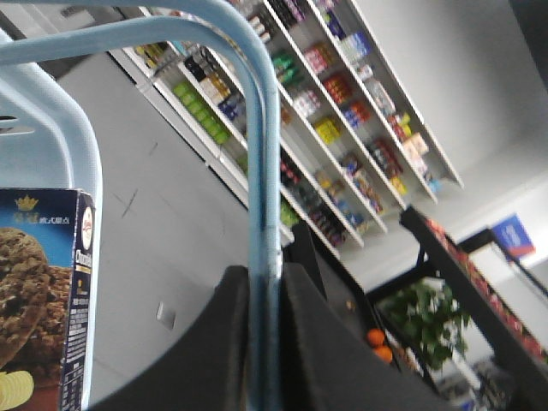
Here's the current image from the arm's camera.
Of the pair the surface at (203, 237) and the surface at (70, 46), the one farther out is the surface at (203, 237).
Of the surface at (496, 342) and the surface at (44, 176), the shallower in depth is the surface at (44, 176).
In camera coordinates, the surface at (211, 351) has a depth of 0.075 m.
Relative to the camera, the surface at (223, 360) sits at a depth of 0.072 m.
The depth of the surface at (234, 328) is 0.083 m.
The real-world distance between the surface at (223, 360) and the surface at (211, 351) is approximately 0.004 m.
